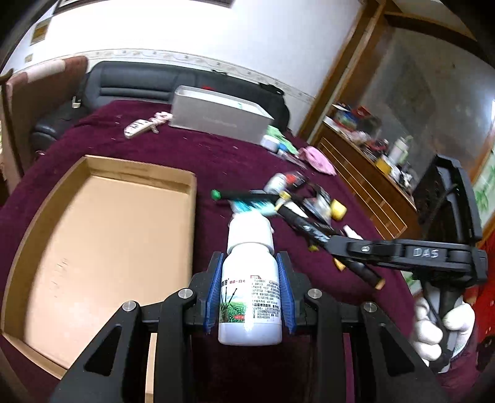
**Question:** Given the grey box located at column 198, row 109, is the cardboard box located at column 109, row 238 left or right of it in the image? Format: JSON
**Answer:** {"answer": "left"}

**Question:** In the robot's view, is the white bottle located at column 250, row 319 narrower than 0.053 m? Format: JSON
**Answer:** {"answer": true}

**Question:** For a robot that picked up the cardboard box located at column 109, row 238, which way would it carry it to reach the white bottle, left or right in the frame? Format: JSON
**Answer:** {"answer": "right"}

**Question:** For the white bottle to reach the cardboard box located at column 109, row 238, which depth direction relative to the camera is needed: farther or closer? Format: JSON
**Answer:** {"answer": "farther"}

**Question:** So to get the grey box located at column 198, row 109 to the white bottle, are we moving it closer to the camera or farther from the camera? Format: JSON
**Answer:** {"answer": "closer"}

